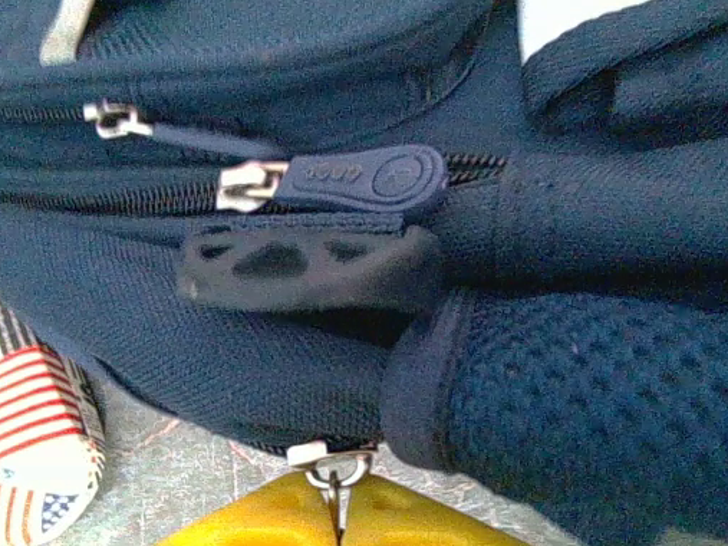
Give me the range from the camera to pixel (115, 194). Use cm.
~9.3 cm.
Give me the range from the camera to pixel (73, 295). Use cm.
~8.4 cm.
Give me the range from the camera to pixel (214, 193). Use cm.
~9.0 cm.
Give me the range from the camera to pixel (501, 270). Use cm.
~7.7 cm.
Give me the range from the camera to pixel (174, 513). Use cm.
~21.9 cm.
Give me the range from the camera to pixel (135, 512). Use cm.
~22.9 cm.
